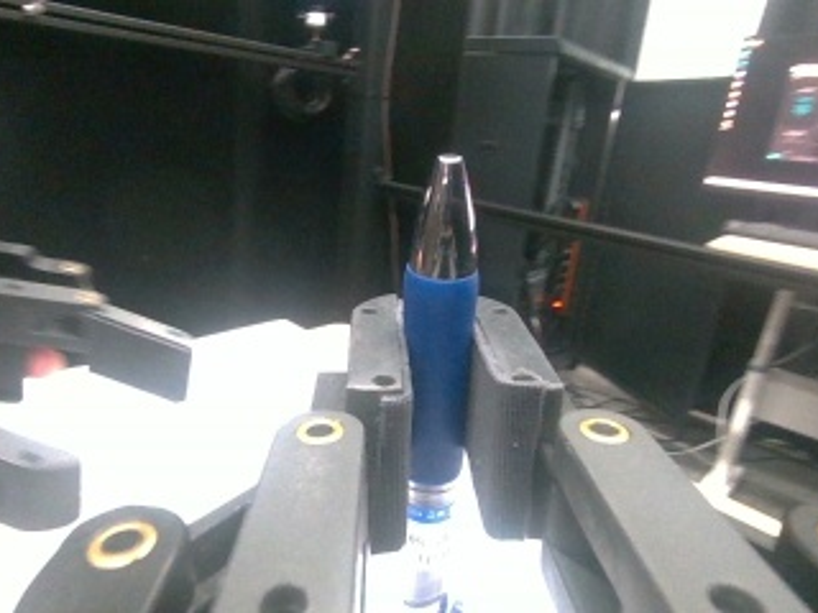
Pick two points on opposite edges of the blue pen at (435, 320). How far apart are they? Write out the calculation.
Actual span: about 1.1 cm
Opposite edges: (405, 320), (471, 320)
Apparent span = 471 - 405 = 66 px
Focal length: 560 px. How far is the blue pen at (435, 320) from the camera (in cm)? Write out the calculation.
Depth = focal length * actual span / apparent span = 560 * 1.1 / 66 = 9.3 cm
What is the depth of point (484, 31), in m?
1.96
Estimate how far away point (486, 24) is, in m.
1.95
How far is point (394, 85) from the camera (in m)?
1.40
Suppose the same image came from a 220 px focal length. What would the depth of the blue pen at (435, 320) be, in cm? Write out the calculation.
Depth = focal length * actual span / apparent span = 220 * 1.1 / 66 = 3.7 cm
